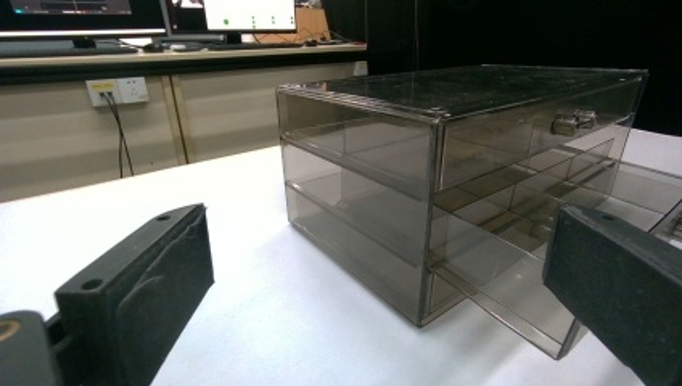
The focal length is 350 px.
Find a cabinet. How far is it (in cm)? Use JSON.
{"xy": [449, 161], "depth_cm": 14.1}
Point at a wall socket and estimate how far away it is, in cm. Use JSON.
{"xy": [116, 89], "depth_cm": 99.0}
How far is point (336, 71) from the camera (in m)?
1.377
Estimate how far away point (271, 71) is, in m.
1.230
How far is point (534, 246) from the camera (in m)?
0.225
